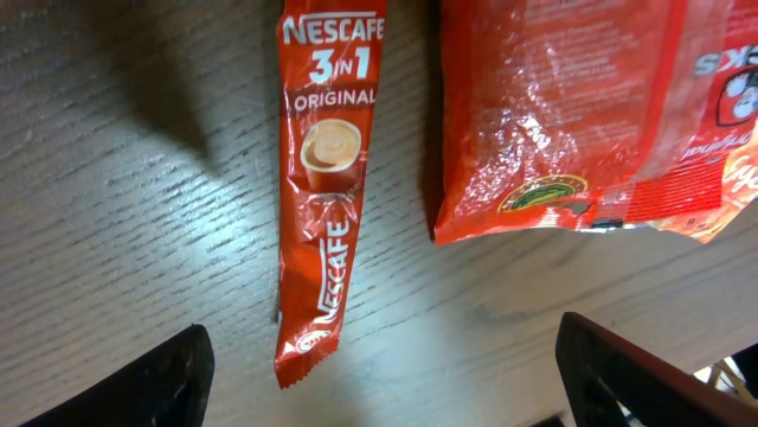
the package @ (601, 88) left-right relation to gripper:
right
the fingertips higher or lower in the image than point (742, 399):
higher
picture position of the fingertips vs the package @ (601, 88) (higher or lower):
lower
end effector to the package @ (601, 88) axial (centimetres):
3.5
